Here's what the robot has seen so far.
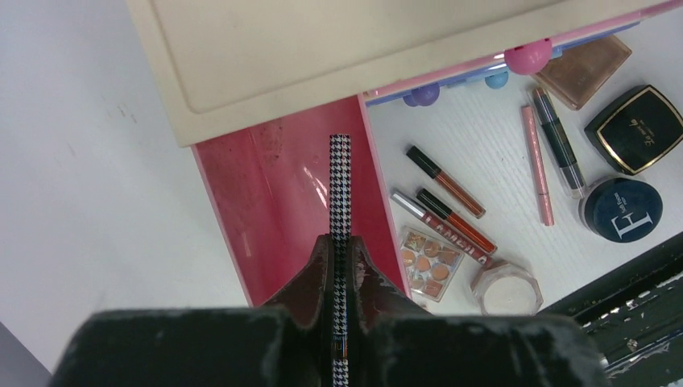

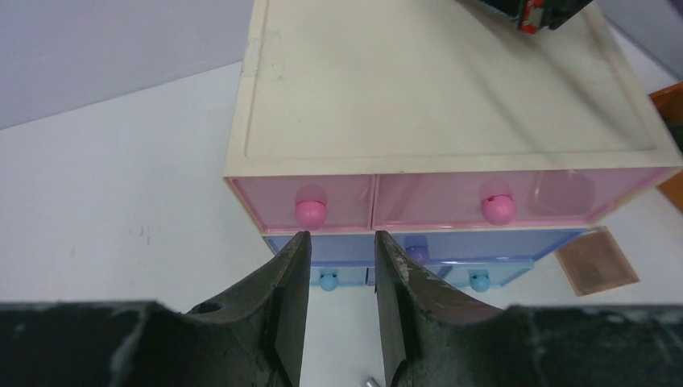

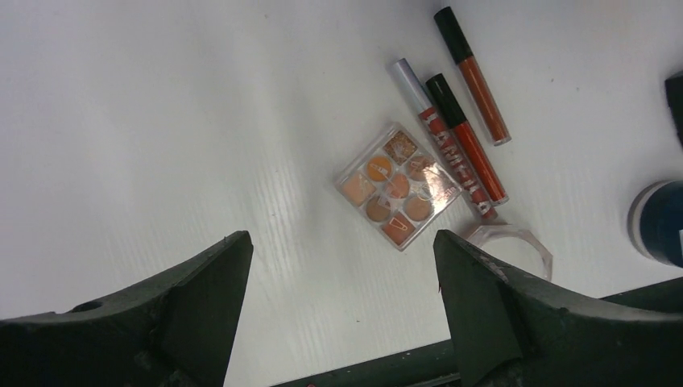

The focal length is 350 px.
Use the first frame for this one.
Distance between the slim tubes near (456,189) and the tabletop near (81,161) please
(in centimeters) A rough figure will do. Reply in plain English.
The actual distance between the slim tubes near (456,189) and the tabletop near (81,161) is close to 42 centimetres.
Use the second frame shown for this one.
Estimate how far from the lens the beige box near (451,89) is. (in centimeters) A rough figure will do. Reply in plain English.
The distance from the camera to the beige box near (451,89) is 20 centimetres.
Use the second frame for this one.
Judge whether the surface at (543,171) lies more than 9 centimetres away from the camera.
yes
